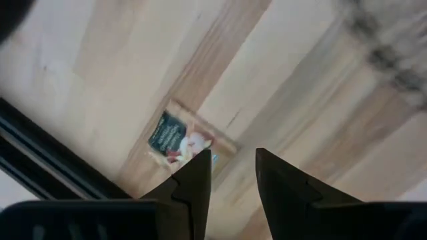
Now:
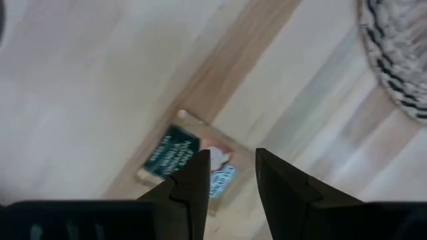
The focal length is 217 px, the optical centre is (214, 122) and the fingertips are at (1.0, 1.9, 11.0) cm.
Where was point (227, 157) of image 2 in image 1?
[209, 142]
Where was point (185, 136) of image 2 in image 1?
[174, 120]
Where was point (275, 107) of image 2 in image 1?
[254, 101]
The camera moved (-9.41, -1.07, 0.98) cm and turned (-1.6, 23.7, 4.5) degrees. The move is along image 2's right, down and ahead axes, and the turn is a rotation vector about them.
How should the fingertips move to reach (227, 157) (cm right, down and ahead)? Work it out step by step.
Match in image 1: (209, 142)
Lens distortion: small
With the camera's turn undone = (209, 142) rotated by (1.6, -23.7, -4.5) degrees = (115, 142)
Parallax in x = 115 - 227 = -112 px
Pixels from centre = 115 - 214 = -99 px
Depth = (focal length × move right - pixels from centre × move ahead) / parallax = (217 × (-9.41) - (-99) × 0.98) / (-112) = (-2041.97 - (-97.02)) / (-112) = -1944.95 / (-112) = 17.4 cm
Right of the camera = (x - centre x) × depth / focal length = (227 - 214) × 17.4 / 217 = 1.0 cm
Down from the camera = (y - centre y) × depth / focal length = (157 - 122) × 17.4 / 217 = 2.8 cm
Offset = (right, down, depth) - fingertips = (1.0, 2.8, 17.4) - (1.0, 1.9, 11.0) = (0.0, 0.9, 6.4) cm
If I closed now, would that point be between the fingertips? no
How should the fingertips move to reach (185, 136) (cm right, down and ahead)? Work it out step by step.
Match in image 1: (174, 120)
Lens distortion: small
With the camera's turn undone = (174, 120) rotated by (1.6, -23.7, -4.5) degrees = (67, 121)
Parallax in x = 67 - 185 = -118 px
Pixels from centre = 67 - 214 = -147 px
Depth = (focal length × move right - pixels from centre × move ahead) / parallax = (217 × (-9.41) - (-147) × 0.98) / (-118) = (-2041.97 - (-144.06)) / (-118) = -1897.91 / (-118) = 16.1 cm
Right of the camera = (x - centre x) × depth / focal length = (185 - 214) × 16.1 / 217 = -2.2 cm
Down from the camera = (y - centre y) × depth / focal length = (136 - 122) × 16.1 / 217 = 1.0 cm
Offset = (right, down, depth) - fingertips = (-2.2, 1.0, 16.1) - (1.0, 1.9, 11.0) = (-3.2, -0.9, 5.1) cm
If I closed now, would that point be between the fingertips? no
